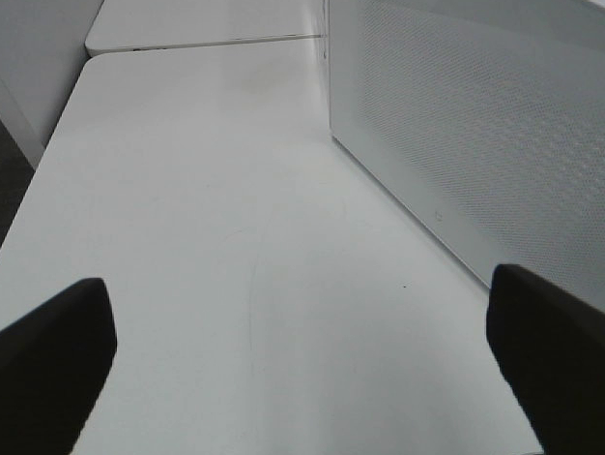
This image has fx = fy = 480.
Query: Which one is closer to the lens, the surface at <284, 74> or the surface at <483, 124>, in this image? Return JSON.
Result: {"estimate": "surface at <483, 124>"}
Query: Camera-to-surface at <27, 98> range? [centimeters] Return JSON.
Result: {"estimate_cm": 56.7}
Query: Depth-wise, how much farther is the surface at <102, 200> than the surface at <547, 194>? [centimeters] Return JSON.
Result: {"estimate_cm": 20.3}
Query: What's the length of the vector from the surface at <530, 198> to the surface at <547, 194>? [centimeters] Return JSON.
Result: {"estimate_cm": 1.5}
Query: How far is the surface at <225, 187> from me, looking through this camera? [centimeters] Return JSON.
Result: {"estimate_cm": 49.7}
Query: I'm checking: the surface at <530, 198> further than 13 centimetres from the camera? Return JSON.
Result: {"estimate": true}
